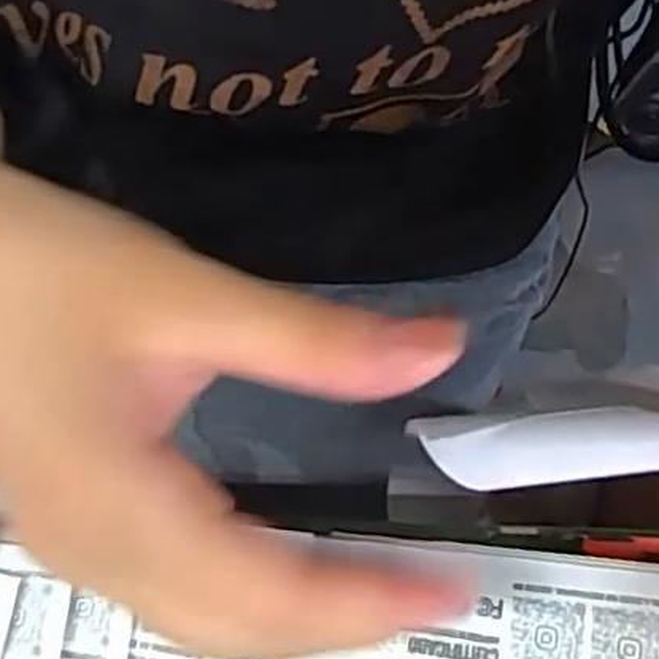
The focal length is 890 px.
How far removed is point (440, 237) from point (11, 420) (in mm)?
226

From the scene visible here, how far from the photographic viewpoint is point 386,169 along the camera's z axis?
1.061ft

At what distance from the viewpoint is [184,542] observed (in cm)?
15.4

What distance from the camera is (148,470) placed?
0.152 meters

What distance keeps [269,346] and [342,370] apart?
0.013m

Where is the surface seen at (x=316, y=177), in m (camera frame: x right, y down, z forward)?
(-0.004, -0.053, 0.315)

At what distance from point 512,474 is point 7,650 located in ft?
0.441

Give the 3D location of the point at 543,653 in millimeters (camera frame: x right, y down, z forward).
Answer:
(48, 72, 194)

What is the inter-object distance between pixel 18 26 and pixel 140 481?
134mm

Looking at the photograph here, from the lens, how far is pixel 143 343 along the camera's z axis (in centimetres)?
15.5

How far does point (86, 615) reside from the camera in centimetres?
22.3

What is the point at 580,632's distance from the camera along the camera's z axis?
0.192m

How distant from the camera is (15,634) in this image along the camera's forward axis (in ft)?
0.725

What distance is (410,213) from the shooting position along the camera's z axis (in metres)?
0.338

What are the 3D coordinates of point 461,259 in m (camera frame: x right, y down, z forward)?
(0.055, -0.029, 0.365)

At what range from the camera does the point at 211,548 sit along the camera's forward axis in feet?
0.508
